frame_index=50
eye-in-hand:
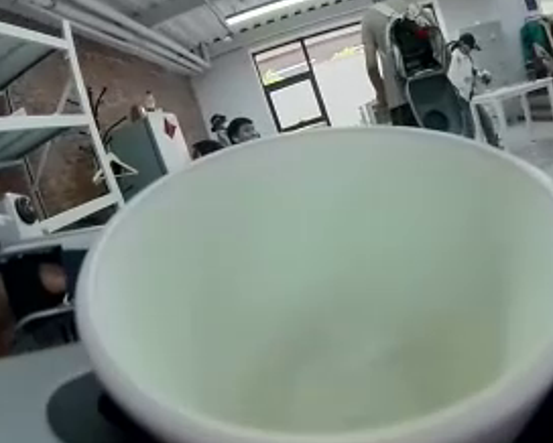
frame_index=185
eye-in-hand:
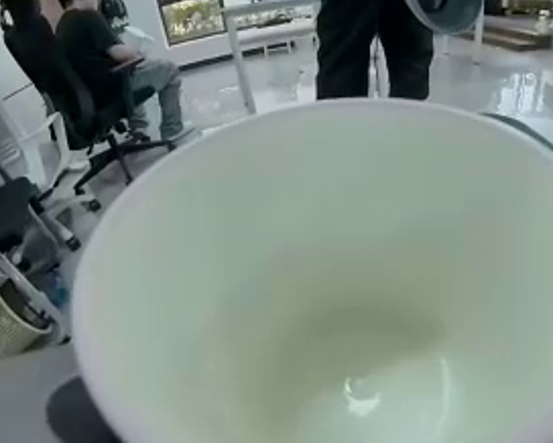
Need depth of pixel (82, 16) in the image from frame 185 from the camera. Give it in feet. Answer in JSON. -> {"answer_ft": 4.4}
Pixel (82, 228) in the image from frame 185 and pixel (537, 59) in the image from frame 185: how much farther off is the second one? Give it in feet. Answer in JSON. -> {"answer_ft": 1.7}
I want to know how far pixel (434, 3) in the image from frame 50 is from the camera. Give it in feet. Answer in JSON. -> {"answer_ft": 11.9}
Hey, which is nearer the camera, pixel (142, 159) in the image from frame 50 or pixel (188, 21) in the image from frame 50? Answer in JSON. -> {"answer": "pixel (142, 159) in the image from frame 50"}
